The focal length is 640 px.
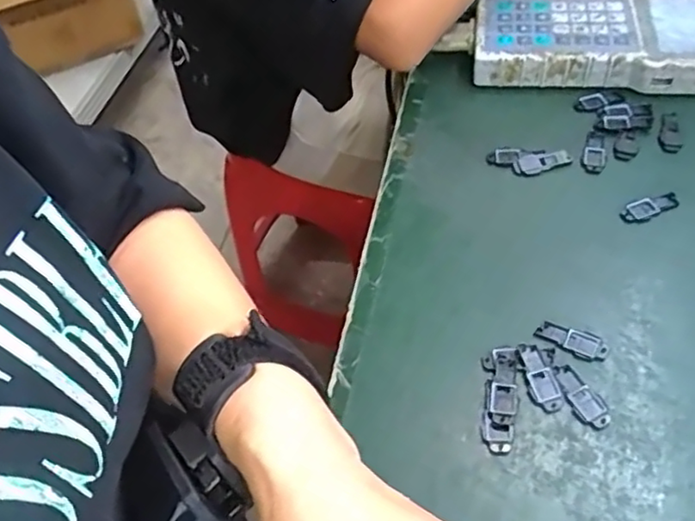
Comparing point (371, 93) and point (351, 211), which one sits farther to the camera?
point (351, 211)

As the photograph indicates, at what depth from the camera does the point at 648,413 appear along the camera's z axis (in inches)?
12.76

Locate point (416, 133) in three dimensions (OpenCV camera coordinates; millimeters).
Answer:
(51, -93, 467)

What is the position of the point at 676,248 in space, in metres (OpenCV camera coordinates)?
(0.206, -0.008, 0.387)

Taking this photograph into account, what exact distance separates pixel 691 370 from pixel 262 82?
54.3 centimetres

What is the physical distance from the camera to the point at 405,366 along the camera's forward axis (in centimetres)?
35.8

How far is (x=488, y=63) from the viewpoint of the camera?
1.560 feet

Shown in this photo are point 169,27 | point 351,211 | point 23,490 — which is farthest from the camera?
point 351,211

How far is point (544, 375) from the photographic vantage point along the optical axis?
34.1 cm

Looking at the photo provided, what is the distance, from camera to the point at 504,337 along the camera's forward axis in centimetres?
35.9

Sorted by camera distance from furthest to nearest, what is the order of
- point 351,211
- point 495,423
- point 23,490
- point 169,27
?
1. point 351,211
2. point 169,27
3. point 495,423
4. point 23,490

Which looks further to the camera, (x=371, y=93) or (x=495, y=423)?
(x=371, y=93)

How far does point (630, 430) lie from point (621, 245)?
0.126 metres

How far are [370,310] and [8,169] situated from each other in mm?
216

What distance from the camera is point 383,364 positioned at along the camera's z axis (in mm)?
361

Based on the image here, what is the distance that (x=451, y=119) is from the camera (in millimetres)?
474

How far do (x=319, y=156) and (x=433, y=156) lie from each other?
0.334 metres

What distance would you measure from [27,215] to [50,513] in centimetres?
9.9

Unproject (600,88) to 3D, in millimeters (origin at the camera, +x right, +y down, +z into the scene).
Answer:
(193, -131, 474)

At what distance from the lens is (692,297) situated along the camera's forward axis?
0.359m

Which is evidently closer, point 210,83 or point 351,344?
point 351,344

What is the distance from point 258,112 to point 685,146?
498mm

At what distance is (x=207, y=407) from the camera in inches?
9.92
